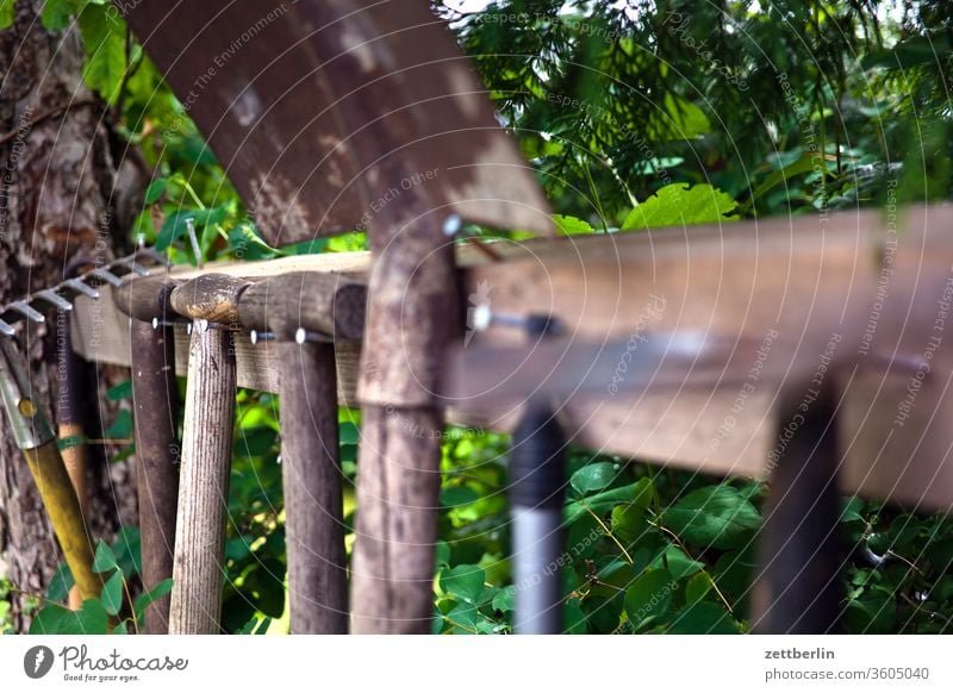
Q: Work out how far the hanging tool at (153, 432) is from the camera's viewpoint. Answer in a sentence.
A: The z-distance from the camera to the hanging tool at (153, 432) is 1.23 meters.
